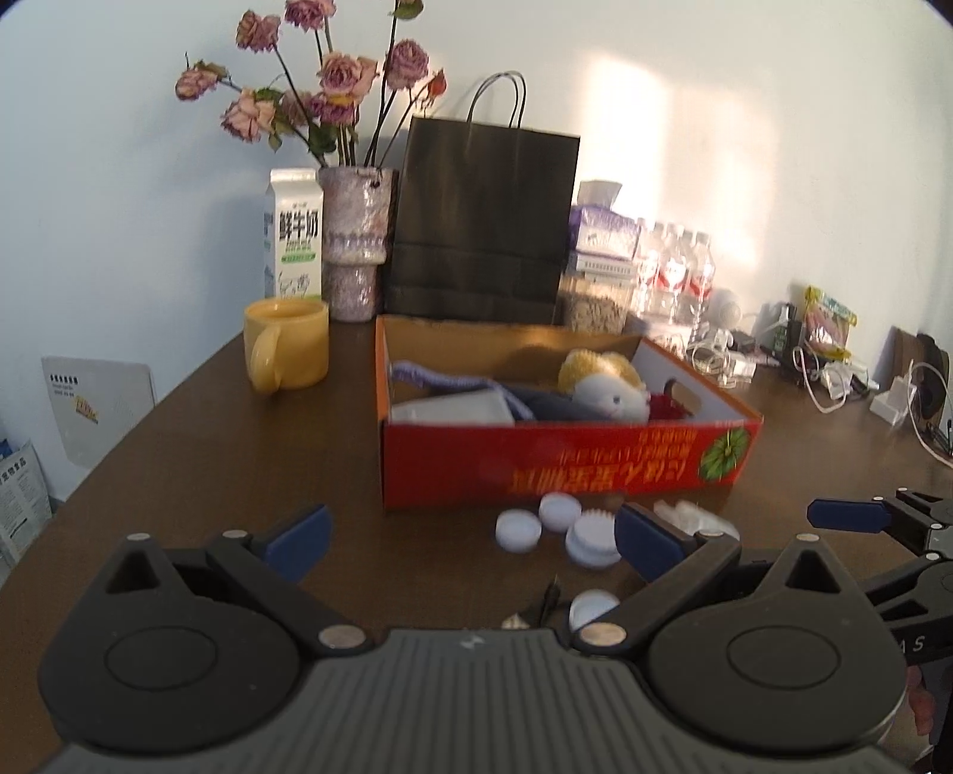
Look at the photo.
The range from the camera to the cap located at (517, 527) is 284 mm.
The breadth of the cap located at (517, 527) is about 31 mm.
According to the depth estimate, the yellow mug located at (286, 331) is 413 mm from the camera.
